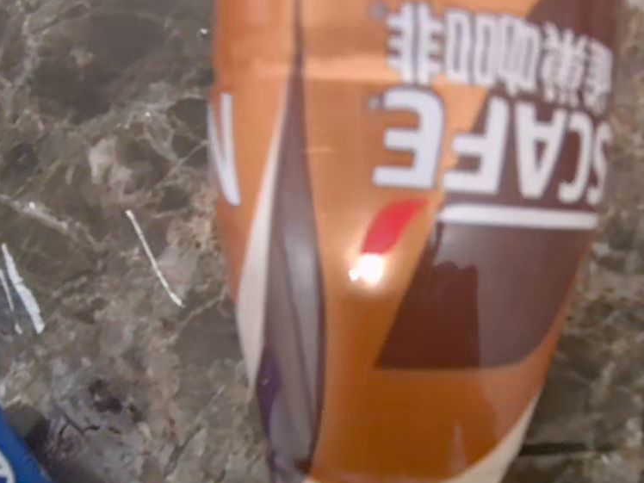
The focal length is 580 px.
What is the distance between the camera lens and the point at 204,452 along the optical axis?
133mm

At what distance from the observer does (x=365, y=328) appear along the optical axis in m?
0.065

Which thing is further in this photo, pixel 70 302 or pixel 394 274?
pixel 70 302

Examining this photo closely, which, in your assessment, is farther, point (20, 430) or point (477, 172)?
point (20, 430)

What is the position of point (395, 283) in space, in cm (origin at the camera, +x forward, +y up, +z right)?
(6.3, -0.4, 0.9)

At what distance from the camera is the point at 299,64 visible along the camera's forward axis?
0.063 metres

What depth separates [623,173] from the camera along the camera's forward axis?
9.9 cm

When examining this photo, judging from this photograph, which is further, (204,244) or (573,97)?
(204,244)

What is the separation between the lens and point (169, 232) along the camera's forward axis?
14.4 cm

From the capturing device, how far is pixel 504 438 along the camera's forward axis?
0.235 feet

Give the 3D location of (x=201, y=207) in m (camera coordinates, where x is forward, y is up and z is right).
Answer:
(0.141, 0.007, -0.027)

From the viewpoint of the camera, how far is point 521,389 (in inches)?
2.76

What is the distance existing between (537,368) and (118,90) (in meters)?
0.126

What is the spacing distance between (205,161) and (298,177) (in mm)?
82

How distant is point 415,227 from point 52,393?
12.6cm

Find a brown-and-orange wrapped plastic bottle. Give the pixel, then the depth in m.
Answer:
[416, 153], 0.060 m

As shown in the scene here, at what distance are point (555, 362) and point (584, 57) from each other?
58 mm

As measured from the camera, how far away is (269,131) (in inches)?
2.60
